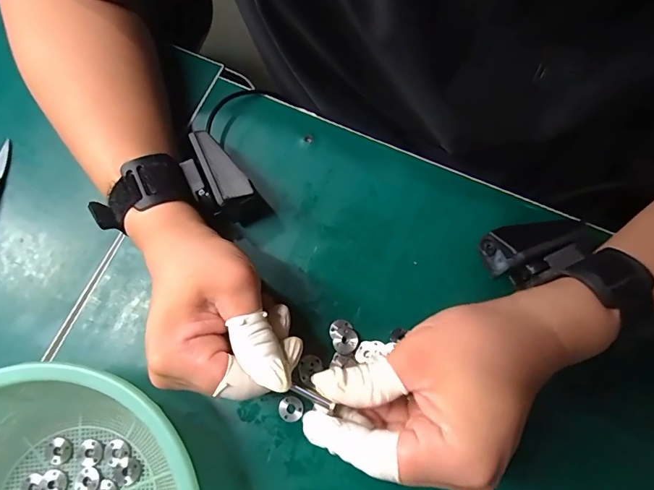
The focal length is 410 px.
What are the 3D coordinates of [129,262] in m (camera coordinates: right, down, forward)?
(-0.153, 0.014, 0.314)

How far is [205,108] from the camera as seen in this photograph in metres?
0.348

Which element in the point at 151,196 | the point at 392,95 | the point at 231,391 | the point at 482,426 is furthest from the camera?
the point at 392,95

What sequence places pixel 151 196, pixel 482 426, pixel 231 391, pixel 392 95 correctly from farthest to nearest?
pixel 392 95, pixel 151 196, pixel 231 391, pixel 482 426

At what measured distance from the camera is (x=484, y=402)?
0.194m

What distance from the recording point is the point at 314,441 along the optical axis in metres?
0.215

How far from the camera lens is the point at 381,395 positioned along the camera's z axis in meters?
0.217

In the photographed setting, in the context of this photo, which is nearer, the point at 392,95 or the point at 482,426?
the point at 482,426

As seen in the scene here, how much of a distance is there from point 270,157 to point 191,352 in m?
0.180

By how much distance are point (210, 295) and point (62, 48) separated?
203mm

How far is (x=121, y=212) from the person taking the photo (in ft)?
0.868

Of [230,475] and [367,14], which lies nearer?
[367,14]

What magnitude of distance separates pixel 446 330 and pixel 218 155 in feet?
0.649

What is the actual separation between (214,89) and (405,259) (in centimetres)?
21.8

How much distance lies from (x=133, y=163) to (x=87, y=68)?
7.6cm

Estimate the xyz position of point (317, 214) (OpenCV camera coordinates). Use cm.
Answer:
(-0.8, -2.4, 32.7)

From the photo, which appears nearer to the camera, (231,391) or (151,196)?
(231,391)

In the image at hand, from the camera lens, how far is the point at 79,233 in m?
0.322

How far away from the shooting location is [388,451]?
19.4 cm

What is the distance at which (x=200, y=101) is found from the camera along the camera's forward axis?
350 mm

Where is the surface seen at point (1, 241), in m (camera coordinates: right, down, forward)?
(-0.259, -0.003, 0.320)

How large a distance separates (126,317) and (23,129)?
0.624ft

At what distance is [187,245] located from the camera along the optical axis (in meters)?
0.241
